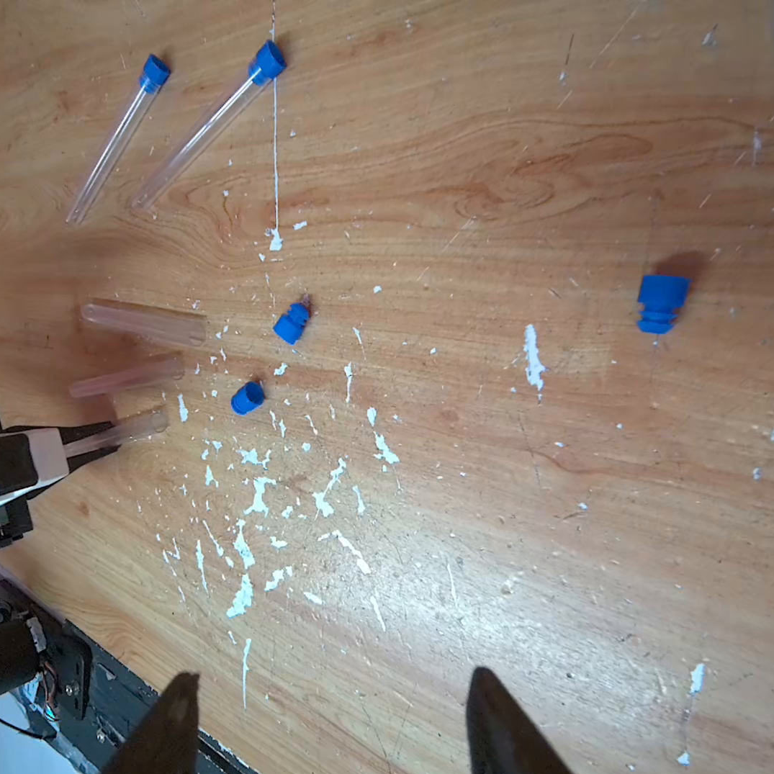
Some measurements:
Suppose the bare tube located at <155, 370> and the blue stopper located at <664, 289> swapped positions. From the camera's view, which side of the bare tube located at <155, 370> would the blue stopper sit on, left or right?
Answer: left
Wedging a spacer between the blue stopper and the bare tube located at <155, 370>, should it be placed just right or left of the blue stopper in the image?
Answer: left
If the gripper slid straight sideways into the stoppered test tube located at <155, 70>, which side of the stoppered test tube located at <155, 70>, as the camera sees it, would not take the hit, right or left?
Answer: left
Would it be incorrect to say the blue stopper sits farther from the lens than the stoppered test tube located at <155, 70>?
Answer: yes
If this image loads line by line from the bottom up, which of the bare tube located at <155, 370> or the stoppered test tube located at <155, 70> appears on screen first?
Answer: the bare tube
